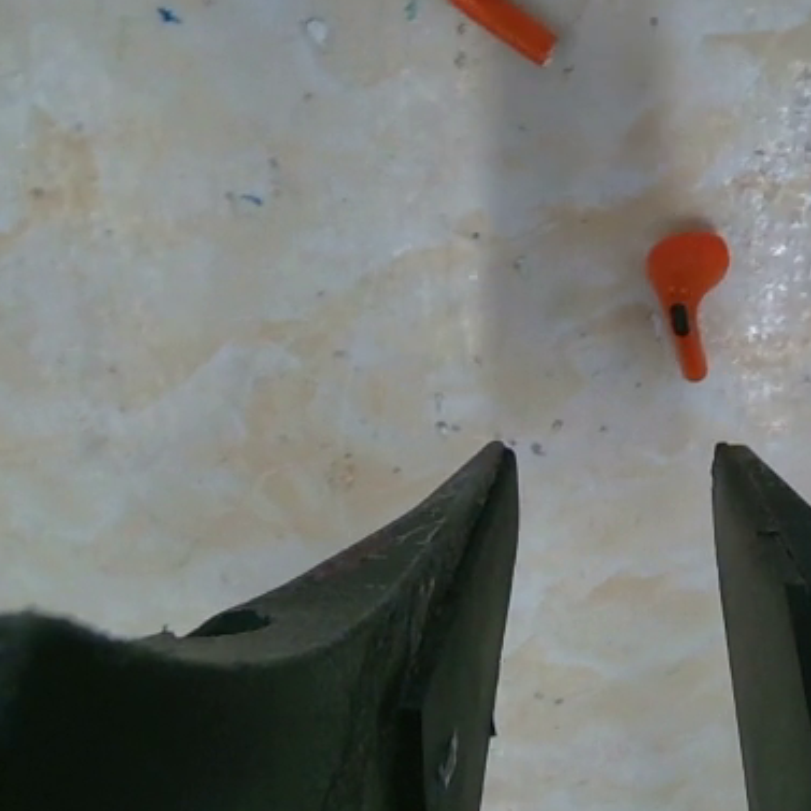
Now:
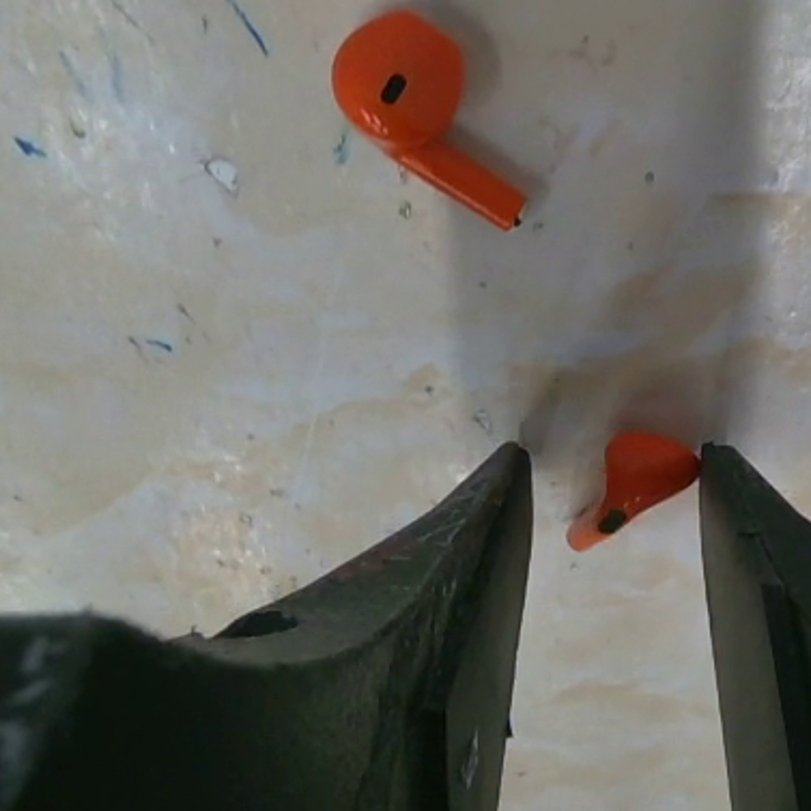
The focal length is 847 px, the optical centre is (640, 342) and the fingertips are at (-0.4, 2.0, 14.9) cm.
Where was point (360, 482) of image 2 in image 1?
[413, 340]
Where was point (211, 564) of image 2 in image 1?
[275, 440]
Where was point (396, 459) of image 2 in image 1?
[446, 312]
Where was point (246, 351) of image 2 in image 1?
[324, 203]
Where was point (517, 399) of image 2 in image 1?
[551, 242]
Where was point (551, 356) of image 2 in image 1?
[580, 196]
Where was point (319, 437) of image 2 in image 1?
[379, 292]
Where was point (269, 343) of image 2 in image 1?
[344, 194]
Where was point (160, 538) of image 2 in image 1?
[232, 412]
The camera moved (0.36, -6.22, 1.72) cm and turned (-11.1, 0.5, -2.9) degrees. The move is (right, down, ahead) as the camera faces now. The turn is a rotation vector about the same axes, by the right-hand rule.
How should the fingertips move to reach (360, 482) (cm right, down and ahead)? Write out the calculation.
Match in image 1: (413, 340)
Lens distortion: small
With the camera's turn undone = (413, 340) rotated by (11.1, -0.5, 2.9) degrees = (405, 162)
Disparity in y = 162 - 482 = -320 px
Pixels from centre = 162 - 342 = -180 px
Depth = (focal length · move down - pixels from centre · move ahead) / disparity = (847 · (-6.22) - (-180) · 1.72) / (-320) = (-5268.34 - (-309.6)) / (-320) = -4958.74 / (-320) = 15.5 cm
Right of the camera = (x - centre x) · depth / focal length = (360 - 640) · 15.5 / 847 = -5.1 cm
Down from the camera = (y - centre y) · depth / focal length = (482 - 342) · 15.5 / 847 = 2.6 cm
From the fingertips = (right, down, depth) - fingertips = (-5.1, 2.6, 15.5) - (-0.4, 2.0, 14.9) = (-4.7, 0.6, 0.6) cm
Would closing now pinch that exact spot? maybe
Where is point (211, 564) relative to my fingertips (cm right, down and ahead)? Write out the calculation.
Match in image 1: (275, 440)
Lens distortion: small
With the camera's turn undone = (275, 440) rotated by (11.1, -0.5, 2.9) degrees = (266, 257)
Disparity in y = 257 - 564 = -307 px
Pixels from centre = 257 - 342 = -85 px
Depth = (focal length · move down - pixels from centre · move ahead) / disparity = (847 · (-6.22) - (-85) · 1.72) / (-307) = (-5268.34 - (-146.2)) / (-307) = -5122.14 / (-307) = 16.7 cm
Right of the camera = (x - centre x) · depth / focal length = (211 - 640) · 16.7 / 847 = -8.5 cm
Down from the camera = (y - centre y) · depth / focal length = (564 - 342) · 16.7 / 847 = 4.4 cm
From the fingertips = (right, down, depth) - fingertips = (-8.5, 4.4, 16.7) - (-0.4, 2.0, 14.9) = (-8.1, 2.4, 1.8) cm
Would closing now pinch that exact spot? no
